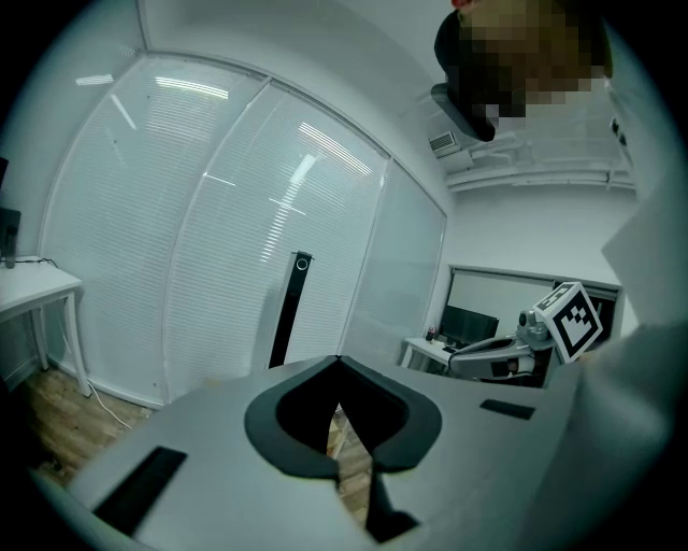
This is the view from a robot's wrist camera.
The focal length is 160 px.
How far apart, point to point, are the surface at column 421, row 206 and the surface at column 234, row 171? Around 5.6 feet.
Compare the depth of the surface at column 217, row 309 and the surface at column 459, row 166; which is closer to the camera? The surface at column 217, row 309.
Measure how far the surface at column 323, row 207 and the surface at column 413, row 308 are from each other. Around 4.5 feet.
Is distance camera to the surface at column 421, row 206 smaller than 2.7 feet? No.
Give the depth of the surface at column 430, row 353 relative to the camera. Around 4.5 feet.
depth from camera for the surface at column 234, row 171 Around 2.3 feet.
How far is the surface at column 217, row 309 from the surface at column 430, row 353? Around 5.7 feet.
